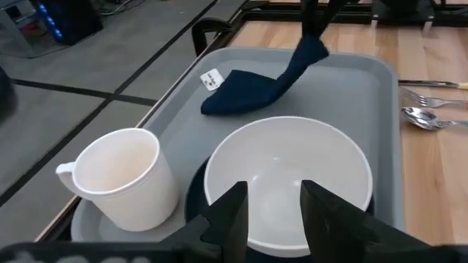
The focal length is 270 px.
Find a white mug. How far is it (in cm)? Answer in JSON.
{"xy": [119, 176], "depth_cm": 30.4}
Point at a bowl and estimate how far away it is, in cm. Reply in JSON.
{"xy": [285, 150], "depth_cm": 30.7}
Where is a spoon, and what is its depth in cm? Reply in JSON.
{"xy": [417, 115], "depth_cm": 37.1}
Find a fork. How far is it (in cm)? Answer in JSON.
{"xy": [425, 101], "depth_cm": 41.1}
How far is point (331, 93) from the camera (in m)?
0.445
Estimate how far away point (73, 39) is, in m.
2.786
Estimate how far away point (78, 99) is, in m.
2.066
